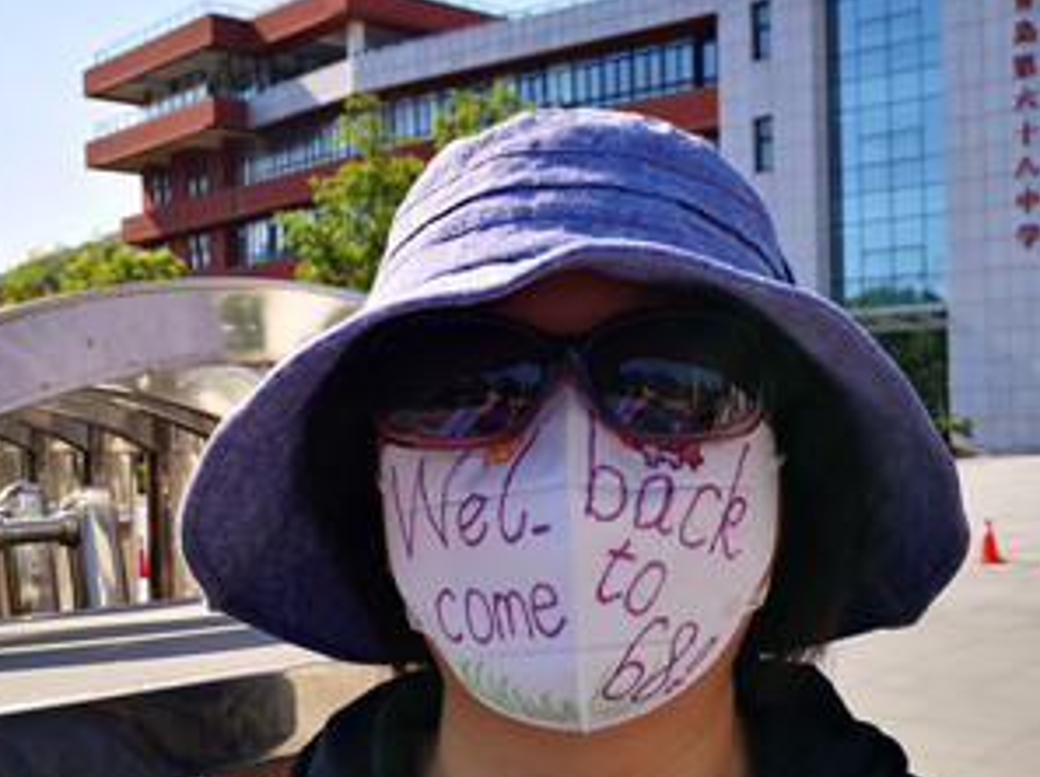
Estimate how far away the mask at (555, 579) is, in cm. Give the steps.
Edges: (383, 537), (778, 537)
Real size ≈ 13.9 cm
Size in the image = 778 - 383 = 395 px
Focal length ≈ 1370 px
Distance = focal length × real size / size in the image = 1370 × 13.9 / 395 = 48.2 cm
